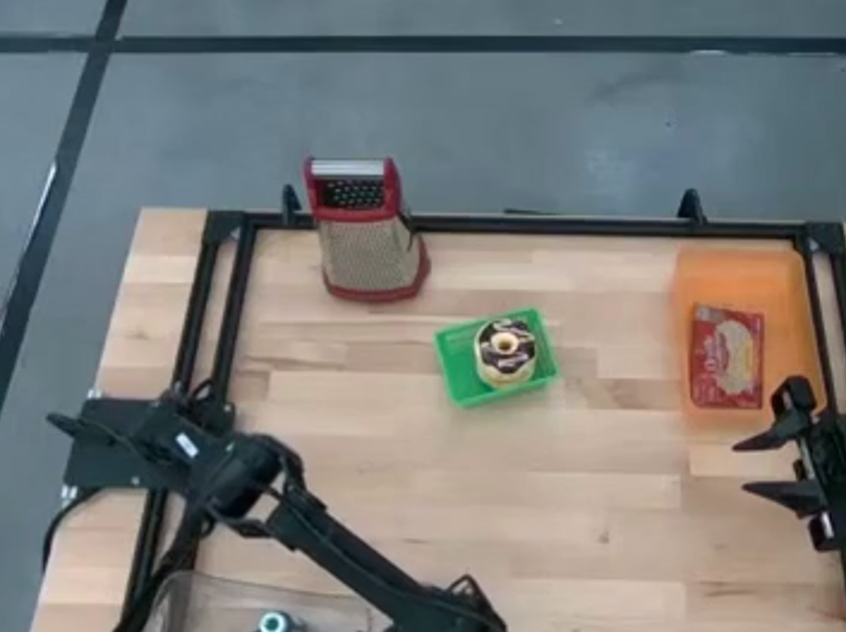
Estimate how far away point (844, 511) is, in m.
0.78
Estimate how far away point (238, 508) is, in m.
0.71
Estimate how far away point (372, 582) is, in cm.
69.0
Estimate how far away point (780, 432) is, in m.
0.84
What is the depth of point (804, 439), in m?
0.85
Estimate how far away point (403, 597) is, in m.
0.70
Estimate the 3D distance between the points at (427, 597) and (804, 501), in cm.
41.5
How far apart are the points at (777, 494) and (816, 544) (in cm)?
7.0
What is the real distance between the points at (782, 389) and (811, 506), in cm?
13.9
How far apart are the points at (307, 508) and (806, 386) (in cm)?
54.8
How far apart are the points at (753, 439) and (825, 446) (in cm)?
8.0
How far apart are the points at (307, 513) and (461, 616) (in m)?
0.17
